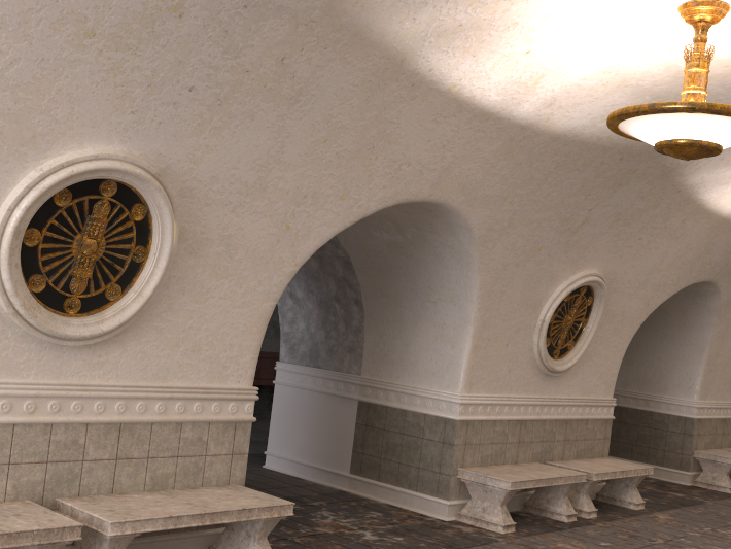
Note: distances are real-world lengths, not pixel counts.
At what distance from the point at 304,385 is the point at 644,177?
4213 millimetres

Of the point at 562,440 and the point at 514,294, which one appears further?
the point at 562,440

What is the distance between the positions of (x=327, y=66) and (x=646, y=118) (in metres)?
1.96

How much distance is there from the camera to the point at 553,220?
872cm

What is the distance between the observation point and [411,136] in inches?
264

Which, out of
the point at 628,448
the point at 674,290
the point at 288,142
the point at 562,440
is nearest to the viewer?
the point at 288,142

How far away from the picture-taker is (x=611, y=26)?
6.10m

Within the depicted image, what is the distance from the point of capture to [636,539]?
29.5ft

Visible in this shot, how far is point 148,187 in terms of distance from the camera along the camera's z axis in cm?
552

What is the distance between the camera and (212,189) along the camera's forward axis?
5.95 m

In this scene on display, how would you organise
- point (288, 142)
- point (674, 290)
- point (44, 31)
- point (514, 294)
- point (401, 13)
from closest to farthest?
point (44, 31) < point (401, 13) < point (288, 142) < point (514, 294) < point (674, 290)

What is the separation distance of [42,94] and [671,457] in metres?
11.2

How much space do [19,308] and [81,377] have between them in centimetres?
70

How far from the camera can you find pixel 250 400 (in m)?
6.74

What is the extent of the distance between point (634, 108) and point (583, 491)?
554cm

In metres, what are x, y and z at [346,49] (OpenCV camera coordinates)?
(-0.12, -1.38, 5.67)

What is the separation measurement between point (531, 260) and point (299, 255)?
3019mm

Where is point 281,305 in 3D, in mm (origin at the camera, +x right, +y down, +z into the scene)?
(-968, 357, 10496)

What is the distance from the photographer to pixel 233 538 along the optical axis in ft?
20.9

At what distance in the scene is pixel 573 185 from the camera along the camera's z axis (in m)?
8.41

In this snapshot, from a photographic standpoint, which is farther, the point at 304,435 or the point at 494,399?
the point at 304,435

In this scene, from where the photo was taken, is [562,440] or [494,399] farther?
[562,440]

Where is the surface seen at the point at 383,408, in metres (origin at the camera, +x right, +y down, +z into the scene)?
(0.19, 1.39, 9.41)
